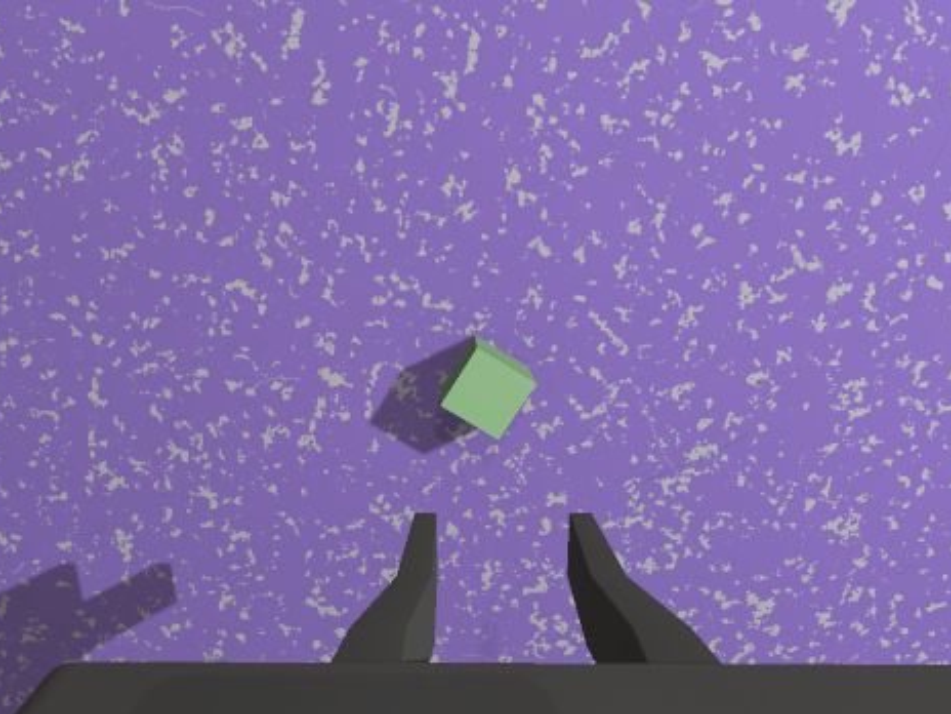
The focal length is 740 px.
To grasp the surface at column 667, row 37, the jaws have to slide right.
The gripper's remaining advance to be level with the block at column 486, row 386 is 9.4 centimetres.
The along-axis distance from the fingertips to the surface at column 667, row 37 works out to 12.3 centimetres.
